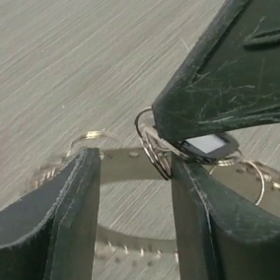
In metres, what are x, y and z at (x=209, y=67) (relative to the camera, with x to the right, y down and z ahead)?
(0.020, -0.021, 0.108)

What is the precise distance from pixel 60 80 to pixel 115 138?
120 millimetres

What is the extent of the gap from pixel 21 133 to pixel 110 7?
0.250m

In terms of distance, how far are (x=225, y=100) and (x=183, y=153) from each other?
2.5cm

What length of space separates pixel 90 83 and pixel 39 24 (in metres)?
0.146

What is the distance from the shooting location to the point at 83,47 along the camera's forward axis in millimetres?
535

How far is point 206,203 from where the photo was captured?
0.091 meters

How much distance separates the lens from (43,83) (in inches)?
19.75

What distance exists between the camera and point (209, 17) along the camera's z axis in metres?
0.562

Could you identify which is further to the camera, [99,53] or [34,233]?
[99,53]

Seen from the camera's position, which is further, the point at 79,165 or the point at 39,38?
the point at 39,38

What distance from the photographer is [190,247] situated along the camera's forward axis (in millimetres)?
92

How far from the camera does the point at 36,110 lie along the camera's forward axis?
1.570ft

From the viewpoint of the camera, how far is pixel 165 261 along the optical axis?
0.374 meters

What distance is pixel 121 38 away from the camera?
1.781ft

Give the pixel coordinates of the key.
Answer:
[211, 145]

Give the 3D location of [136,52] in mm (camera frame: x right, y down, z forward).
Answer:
(-5, -121, 527)

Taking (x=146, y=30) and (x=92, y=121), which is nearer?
(x=92, y=121)
